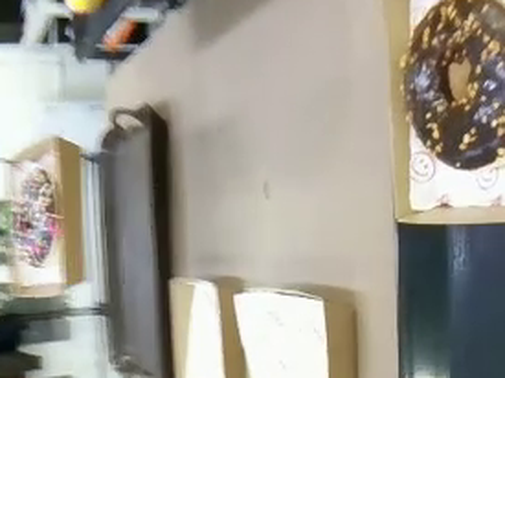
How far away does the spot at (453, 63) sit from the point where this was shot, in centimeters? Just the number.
33.6

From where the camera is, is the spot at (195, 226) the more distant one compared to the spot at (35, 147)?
Yes.

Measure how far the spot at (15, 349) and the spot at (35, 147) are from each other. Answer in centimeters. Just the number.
361.8

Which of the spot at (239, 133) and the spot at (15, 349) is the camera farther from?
spot at (15, 349)

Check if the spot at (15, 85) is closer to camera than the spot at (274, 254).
No.

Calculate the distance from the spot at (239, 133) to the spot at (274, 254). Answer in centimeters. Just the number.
13.3

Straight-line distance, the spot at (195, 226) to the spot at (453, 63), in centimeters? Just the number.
46.4

